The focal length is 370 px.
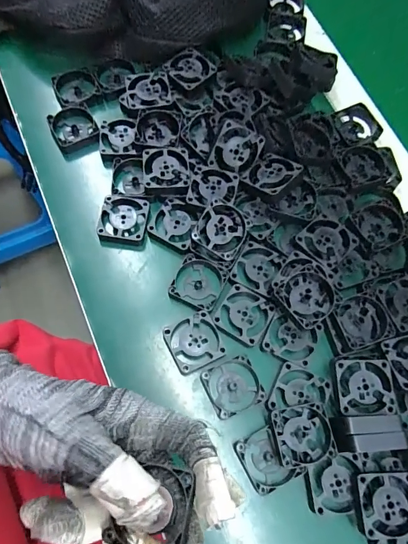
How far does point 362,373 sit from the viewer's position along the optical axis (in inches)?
10.71

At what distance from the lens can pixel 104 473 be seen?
0.511 ft

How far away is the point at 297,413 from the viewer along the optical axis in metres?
0.267

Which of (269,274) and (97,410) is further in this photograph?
(269,274)

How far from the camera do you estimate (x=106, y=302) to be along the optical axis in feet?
0.997

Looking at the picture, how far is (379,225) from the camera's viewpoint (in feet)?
1.098

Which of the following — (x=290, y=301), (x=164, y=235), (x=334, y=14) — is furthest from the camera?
(x=334, y=14)

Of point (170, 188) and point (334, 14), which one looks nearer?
point (170, 188)

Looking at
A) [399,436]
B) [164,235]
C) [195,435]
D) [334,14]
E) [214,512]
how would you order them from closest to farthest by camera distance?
[214,512]
[195,435]
[399,436]
[164,235]
[334,14]

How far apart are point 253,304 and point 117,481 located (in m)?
0.178

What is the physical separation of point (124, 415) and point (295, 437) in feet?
0.453

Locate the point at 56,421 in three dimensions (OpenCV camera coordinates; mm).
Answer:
(-70, 73, 164)

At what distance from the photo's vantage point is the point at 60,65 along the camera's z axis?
0.390 m

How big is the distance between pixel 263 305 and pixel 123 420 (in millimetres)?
155

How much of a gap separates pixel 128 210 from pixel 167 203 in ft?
0.116

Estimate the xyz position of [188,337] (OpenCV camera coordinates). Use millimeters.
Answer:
(-13, 55, 285)

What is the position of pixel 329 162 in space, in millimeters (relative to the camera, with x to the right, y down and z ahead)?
(113, -94, 356)

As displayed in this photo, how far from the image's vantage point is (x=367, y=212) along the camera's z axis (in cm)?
33.7

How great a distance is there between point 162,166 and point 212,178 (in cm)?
4.5

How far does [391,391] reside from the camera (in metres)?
0.268

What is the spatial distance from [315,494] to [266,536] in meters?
0.047

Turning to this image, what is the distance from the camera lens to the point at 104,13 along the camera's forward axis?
0.378 m

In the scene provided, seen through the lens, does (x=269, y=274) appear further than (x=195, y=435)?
Yes
